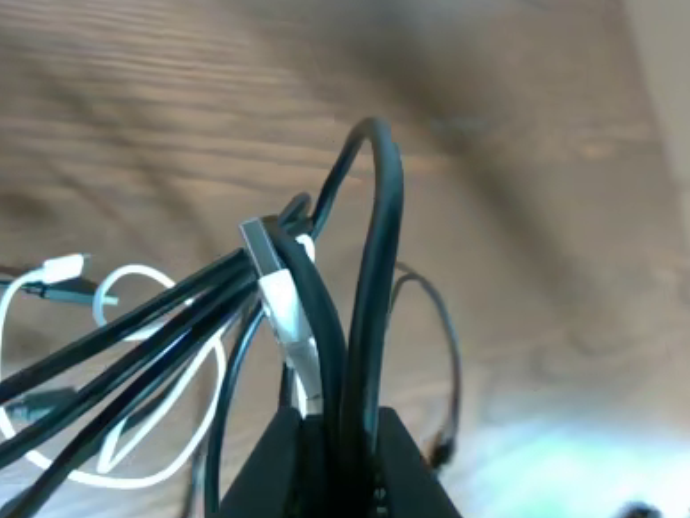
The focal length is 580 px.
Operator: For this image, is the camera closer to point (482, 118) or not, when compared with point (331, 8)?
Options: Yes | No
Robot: No
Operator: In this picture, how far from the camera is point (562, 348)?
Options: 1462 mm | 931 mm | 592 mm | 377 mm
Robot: 592 mm
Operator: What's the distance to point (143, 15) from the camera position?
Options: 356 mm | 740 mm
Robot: 356 mm
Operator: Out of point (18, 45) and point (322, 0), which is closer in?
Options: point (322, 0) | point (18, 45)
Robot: point (18, 45)
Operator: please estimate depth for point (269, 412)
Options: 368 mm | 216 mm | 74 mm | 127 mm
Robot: 368 mm
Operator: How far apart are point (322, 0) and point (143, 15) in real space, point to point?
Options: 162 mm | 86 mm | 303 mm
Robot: 162 mm
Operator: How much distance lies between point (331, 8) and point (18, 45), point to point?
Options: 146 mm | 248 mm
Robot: 248 mm
